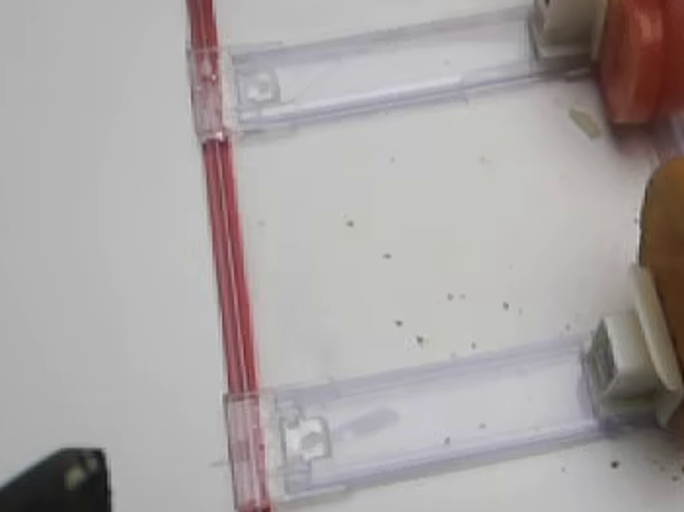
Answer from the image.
Prompt: how far apart the surface at 562,8 and the surface at 474,417
Give it in meters. No need to be exact. Number only.
Response: 0.15

Prompt: how far apart the surface at 568,102 and the surface at 419,170
Give it in meters. No need to be exact. Number only.
Response: 0.06

Prompt: how far apart the surface at 453,400 and the surface at 412,185
Give it in meters. No need to be exact. Number only.
Response: 0.08

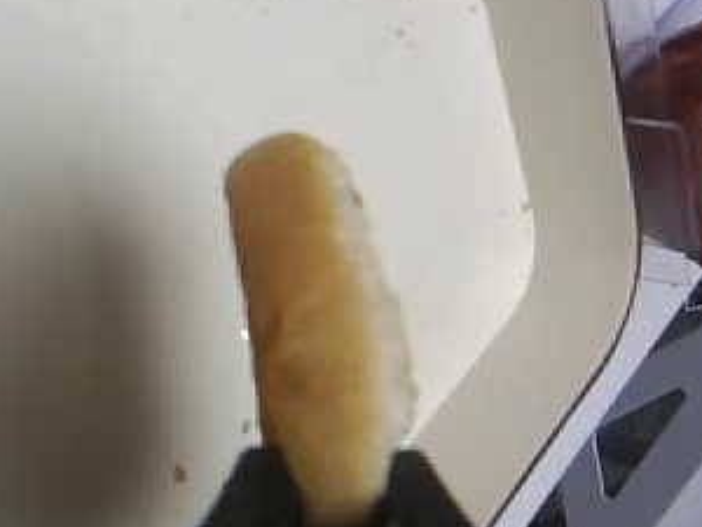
Prompt: how far apart the surface at 319,366 and the surface at 335,127
Give it in meters. No need to be exact. Number only.
Response: 0.12

Prompt: how far apart the surface at 483,375 and the surface at 621,436
Give it in meters. No need to be exact. Number only.
Response: 0.22

Prompt: how far apart the surface at 303,329 and the surface at 209,174
Give it in meters. No need to be exact. Number only.
Response: 0.09

